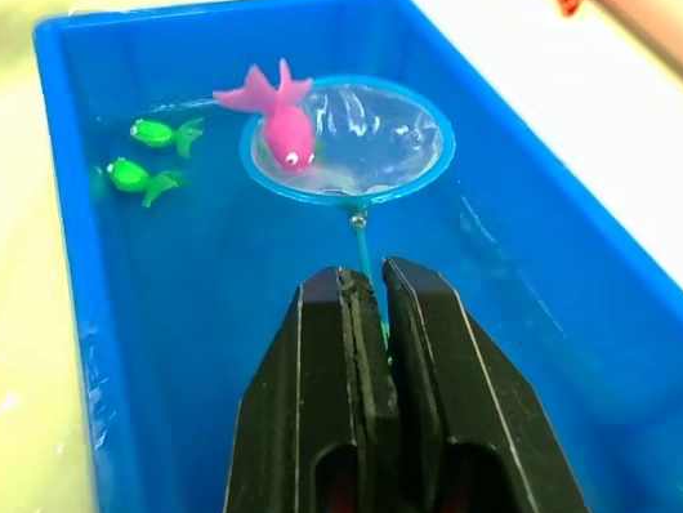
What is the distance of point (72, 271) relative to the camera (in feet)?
0.51

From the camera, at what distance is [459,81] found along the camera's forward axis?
0.26 m

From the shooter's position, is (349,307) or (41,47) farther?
(41,47)

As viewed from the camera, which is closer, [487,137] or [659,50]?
[487,137]

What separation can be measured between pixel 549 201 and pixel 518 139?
1.25 inches

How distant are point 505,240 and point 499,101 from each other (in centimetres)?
6.8

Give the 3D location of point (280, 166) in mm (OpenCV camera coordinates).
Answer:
(-22, -32, 178)

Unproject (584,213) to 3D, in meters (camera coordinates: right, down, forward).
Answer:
(0.100, -0.018, 0.208)

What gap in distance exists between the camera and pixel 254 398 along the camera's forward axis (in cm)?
6.4

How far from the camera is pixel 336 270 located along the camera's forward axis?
0.09 meters

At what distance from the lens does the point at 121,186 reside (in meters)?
0.25

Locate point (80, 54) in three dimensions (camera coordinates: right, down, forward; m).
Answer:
(-0.123, -0.095, 0.233)

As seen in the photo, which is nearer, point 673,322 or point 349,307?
point 349,307

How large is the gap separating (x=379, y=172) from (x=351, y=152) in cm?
1.4

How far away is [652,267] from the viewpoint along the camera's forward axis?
0.630ft

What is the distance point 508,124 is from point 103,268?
18.3 cm

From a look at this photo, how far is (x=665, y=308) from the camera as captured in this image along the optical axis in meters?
0.19

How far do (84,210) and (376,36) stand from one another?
19.6cm

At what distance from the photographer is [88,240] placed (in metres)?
0.16

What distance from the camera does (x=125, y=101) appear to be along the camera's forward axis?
254mm

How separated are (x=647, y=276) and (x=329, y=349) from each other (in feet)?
0.56

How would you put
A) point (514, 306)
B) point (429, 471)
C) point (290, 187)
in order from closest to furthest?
point (429, 471) < point (290, 187) < point (514, 306)

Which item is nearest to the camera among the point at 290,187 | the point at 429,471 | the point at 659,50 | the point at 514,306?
the point at 429,471
